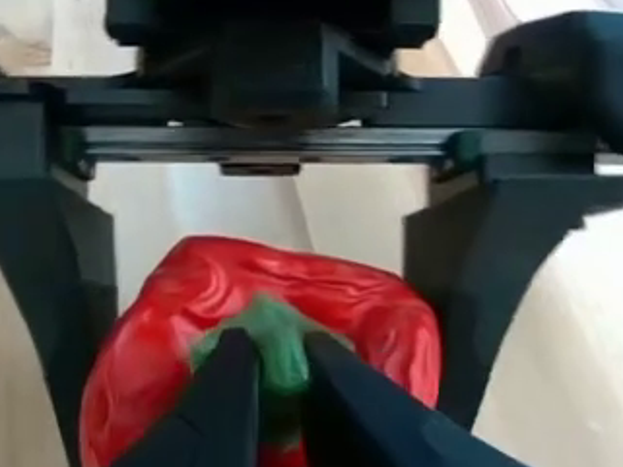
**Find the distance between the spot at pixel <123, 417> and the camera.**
Approximately 3.6 in.

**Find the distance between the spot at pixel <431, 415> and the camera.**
Approximately 3.0 in.

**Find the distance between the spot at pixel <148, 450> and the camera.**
Approximately 2.5 in.

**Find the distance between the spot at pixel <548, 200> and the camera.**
Approximately 4.7 in.

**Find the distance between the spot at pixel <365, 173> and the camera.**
Approximately 9.6 in.

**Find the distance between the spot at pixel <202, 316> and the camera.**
Approximately 3.9 in.

